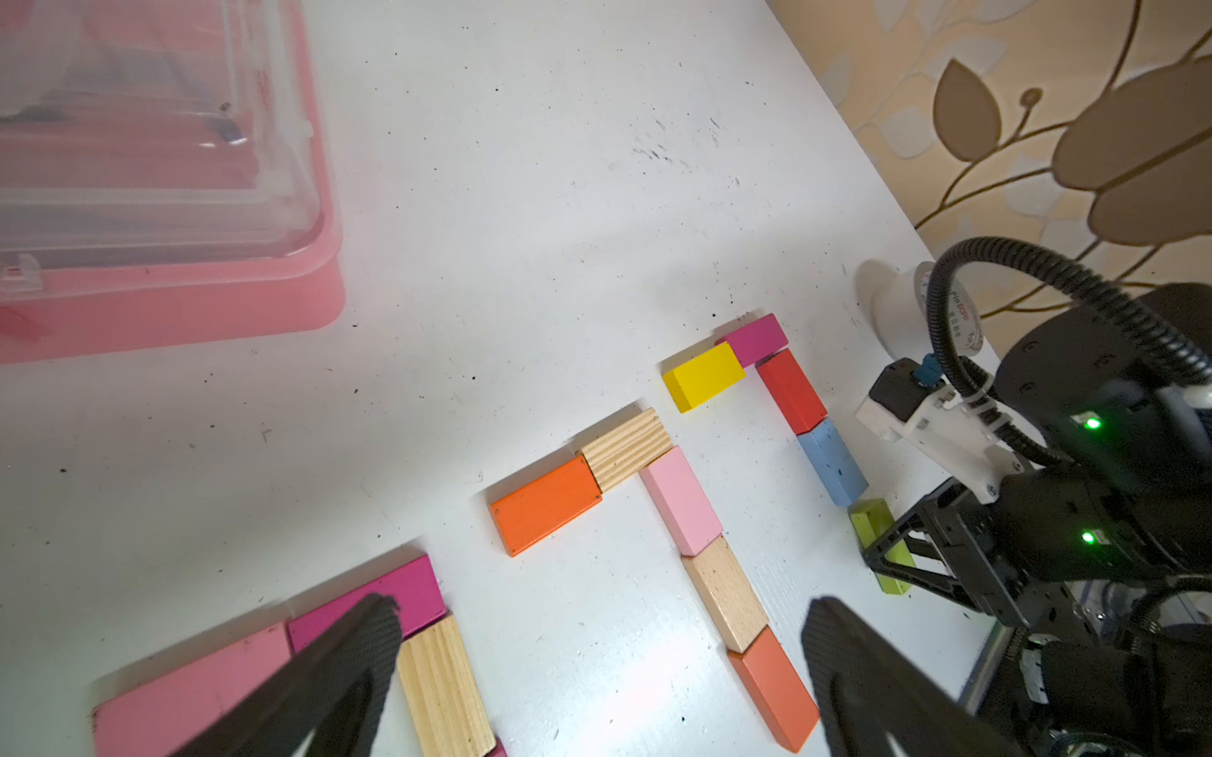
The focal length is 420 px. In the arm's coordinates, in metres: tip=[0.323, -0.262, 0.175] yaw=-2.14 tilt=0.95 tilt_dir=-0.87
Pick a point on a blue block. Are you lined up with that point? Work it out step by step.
Blue block: at (843, 479)
Where the gripper would land if it went straight down: (494, 595)
Gap right in the image ≈ 0.262 m
Gap up in the image ≈ 0.073 m
Image right, in the arm's axes = (cos(yaw), sin(yaw)) = (cos(-2.14), sin(-2.14)) = (-0.539, -0.842)
Image up, in the arm's axes = (-sin(yaw), cos(yaw)) = (0.842, -0.539)
Move = gap right · image right + gap up · image up = 0.262 · (-0.539, -0.842) + 0.073 · (0.842, -0.539) = (-0.080, -0.260) m
Goal = tip + move = (0.323, -0.262) + (-0.080, -0.260) = (0.243, -0.522) m
Length of the move = √((-0.080)² + (-0.260)²) = 0.272 m
Lined up (within 0.02 m)? 0.272 ≥ 0.02, so no
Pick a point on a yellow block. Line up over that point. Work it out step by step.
Yellow block: at (713, 371)
Where the gripper would land if it went straight down: (494, 595)
Gap right in the image ≈ 0.143 m
Gap up in the image ≈ 0.138 m
Image right, in the arm's axes = (cos(yaw), sin(yaw)) = (cos(-2.14), sin(-2.14)) = (-0.539, -0.842)
Image up, in the arm's axes = (-sin(yaw), cos(yaw)) = (0.842, -0.539)
Move = gap right · image right + gap up · image up = 0.143 · (-0.539, -0.842) + 0.138 · (0.842, -0.539) = (0.039, -0.195) m
Goal = tip + move = (0.323, -0.262) + (0.039, -0.195) = (0.362, -0.457) m
Length of the move = √(0.039² + (-0.195)²) = 0.199 m
Lined up before the move (within 0.02 m)? 0.199 ≥ 0.02, so no
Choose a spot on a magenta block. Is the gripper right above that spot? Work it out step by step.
Magenta block: at (755, 340)
Where the gripper would land if it went straight down: (494, 595)
Gap right in the image ≈ 0.187 m
Gap up in the image ≈ 0.170 m
Image right, in the arm's axes = (cos(yaw), sin(yaw)) = (cos(-2.14), sin(-2.14)) = (-0.539, -0.842)
Image up, in the arm's axes = (-sin(yaw), cos(yaw)) = (0.842, -0.539)
Move = gap right · image right + gap up · image up = 0.187 · (-0.539, -0.842) + 0.170 · (0.842, -0.539) = (0.042, -0.249) m
Goal = tip + move = (0.323, -0.262) + (0.042, -0.249) = (0.365, -0.511) m
Length of the move = √(0.042² + (-0.249)²) = 0.253 m
Lined up (within 0.02 m)? 0.253 ≥ 0.02, so no
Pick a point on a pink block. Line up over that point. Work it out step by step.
Pink block: at (671, 482)
Where the gripper would land if it went straight down: (494, 595)
Gap right in the image ≈ 0.104 m
Gap up in the image ≈ 0.060 m
Image right, in the arm's axes = (cos(yaw), sin(yaw)) = (cos(-2.14), sin(-2.14)) = (-0.539, -0.842)
Image up, in the arm's axes = (-sin(yaw), cos(yaw)) = (0.842, -0.539)
Move = gap right · image right + gap up · image up = 0.104 · (-0.539, -0.842) + 0.060 · (0.842, -0.539) = (-0.006, -0.120) m
Goal = tip + move = (0.323, -0.262) + (-0.006, -0.120) = (0.317, -0.382) m
Length of the move = √((-0.006)² + (-0.120)²) = 0.120 m
Lined up before the move (within 0.02 m)? 0.120 ≥ 0.02, so no
